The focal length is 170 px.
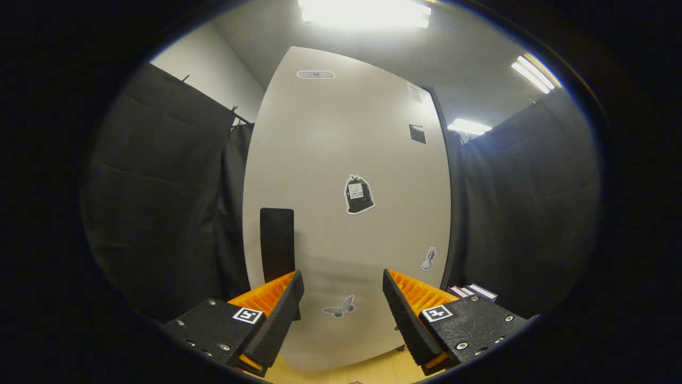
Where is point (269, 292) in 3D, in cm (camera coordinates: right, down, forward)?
(-5.4, 7.6, 10.0)

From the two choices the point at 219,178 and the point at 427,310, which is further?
the point at 219,178

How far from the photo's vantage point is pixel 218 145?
872mm

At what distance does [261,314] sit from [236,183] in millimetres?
1015

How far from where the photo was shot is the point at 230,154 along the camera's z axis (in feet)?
3.02

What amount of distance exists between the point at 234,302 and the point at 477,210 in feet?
3.65

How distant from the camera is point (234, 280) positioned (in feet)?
2.44

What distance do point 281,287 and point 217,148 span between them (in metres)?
1.17

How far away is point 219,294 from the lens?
26.20 inches

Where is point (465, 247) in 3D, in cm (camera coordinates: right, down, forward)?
(69.4, 32.0, 79.0)

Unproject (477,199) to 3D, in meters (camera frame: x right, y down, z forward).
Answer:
(0.788, 0.005, 0.826)

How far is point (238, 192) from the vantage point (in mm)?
862

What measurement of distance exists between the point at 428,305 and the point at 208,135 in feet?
4.10

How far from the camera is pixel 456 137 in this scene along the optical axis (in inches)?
40.57

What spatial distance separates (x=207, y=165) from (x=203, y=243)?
0.52 metres

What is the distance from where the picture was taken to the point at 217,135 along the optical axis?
85.2cm

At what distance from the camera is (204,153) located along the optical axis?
757 millimetres

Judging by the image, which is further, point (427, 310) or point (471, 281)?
point (471, 281)

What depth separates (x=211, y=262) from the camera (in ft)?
2.30

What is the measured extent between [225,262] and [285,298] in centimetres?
97.4

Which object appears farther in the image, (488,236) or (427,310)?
(488,236)
